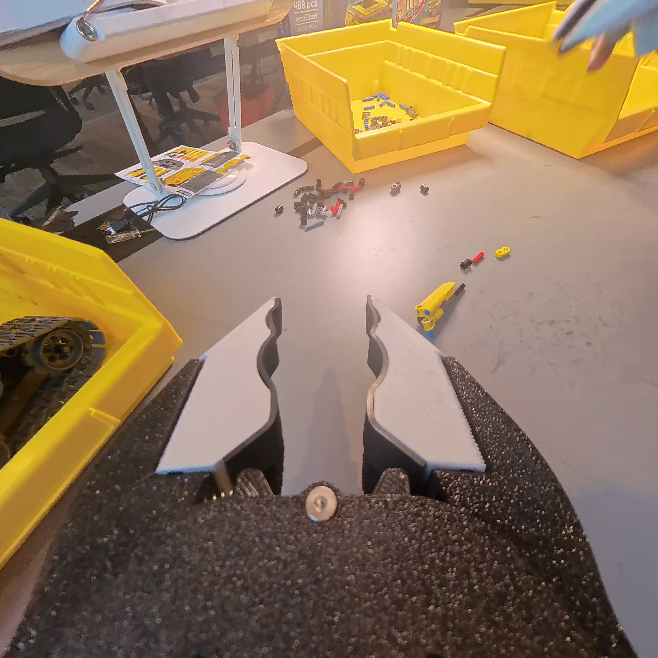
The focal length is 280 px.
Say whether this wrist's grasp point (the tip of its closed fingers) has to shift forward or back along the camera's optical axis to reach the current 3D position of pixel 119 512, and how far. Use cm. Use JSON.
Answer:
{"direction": "back", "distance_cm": 9.9}

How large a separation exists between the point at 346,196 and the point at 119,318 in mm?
285

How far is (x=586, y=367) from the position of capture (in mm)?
200

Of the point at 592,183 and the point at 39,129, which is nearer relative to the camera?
the point at 592,183

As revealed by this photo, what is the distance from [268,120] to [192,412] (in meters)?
0.62

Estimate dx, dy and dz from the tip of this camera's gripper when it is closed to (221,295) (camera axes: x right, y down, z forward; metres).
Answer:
(-0.105, -0.018, 0.115)

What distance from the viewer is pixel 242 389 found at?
82 millimetres

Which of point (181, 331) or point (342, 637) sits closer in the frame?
point (342, 637)

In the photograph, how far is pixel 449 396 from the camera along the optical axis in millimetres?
80

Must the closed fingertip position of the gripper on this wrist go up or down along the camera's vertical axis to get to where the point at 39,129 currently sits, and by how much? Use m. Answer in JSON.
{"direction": "up", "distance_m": 0.952}

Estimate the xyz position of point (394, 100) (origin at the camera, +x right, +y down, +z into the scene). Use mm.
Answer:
(125, -439, 530)

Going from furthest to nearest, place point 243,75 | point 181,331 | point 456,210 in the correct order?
point 243,75, point 456,210, point 181,331

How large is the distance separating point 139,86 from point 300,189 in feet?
7.03

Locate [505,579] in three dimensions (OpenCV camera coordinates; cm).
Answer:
(2.8, 3.9, 4.3)

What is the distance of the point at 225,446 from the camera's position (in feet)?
0.22

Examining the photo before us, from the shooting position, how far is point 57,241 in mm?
158

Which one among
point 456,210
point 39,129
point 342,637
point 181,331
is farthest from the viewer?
point 39,129

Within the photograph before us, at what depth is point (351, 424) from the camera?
7.46 inches

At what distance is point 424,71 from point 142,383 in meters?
0.59

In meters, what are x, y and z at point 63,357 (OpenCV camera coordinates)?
(-0.203, 0.022, 0.210)

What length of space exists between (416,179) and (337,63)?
0.32 m

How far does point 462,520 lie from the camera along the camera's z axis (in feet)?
0.16

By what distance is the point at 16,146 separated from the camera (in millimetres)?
1281

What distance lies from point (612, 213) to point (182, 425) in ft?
1.44

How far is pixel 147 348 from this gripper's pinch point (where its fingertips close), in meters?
0.12

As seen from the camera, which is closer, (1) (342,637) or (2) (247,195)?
(1) (342,637)

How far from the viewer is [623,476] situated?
16.1 cm
